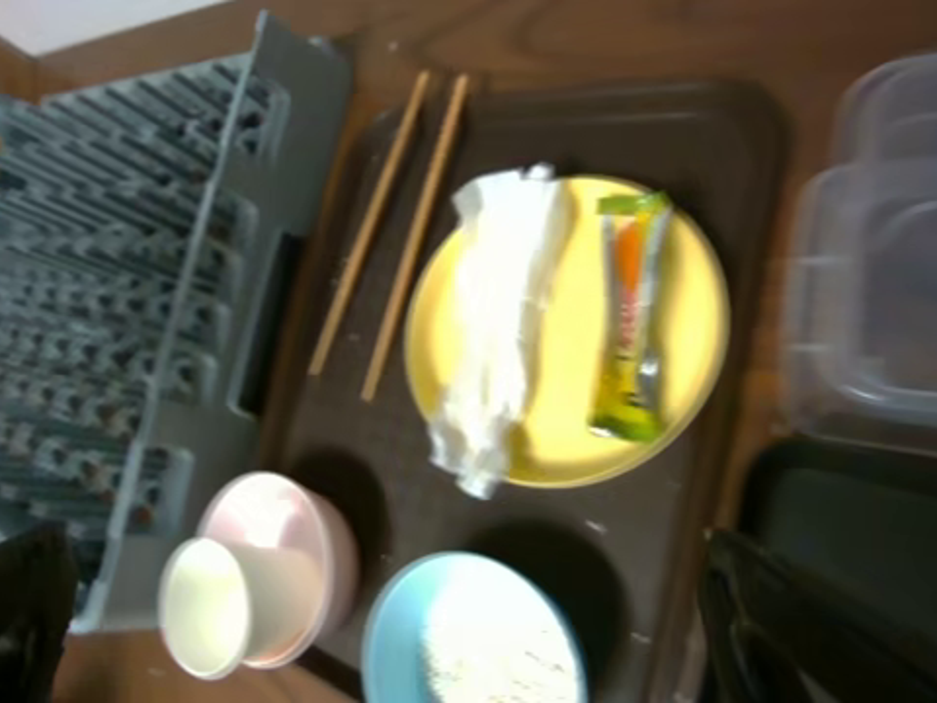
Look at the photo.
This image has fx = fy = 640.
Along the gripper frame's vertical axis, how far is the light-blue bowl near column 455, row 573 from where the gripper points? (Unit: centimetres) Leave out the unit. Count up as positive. -19.2
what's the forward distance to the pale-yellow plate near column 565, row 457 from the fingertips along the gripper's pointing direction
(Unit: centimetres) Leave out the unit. 23.5
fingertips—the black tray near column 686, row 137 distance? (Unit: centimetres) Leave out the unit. 36.7
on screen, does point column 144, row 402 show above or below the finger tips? above
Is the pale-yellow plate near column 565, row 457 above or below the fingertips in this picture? above
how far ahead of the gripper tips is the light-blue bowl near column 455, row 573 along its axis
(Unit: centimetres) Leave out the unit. 20.1
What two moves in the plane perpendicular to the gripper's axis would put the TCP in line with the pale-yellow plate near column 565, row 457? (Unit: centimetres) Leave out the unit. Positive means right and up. (10.6, -13.7)
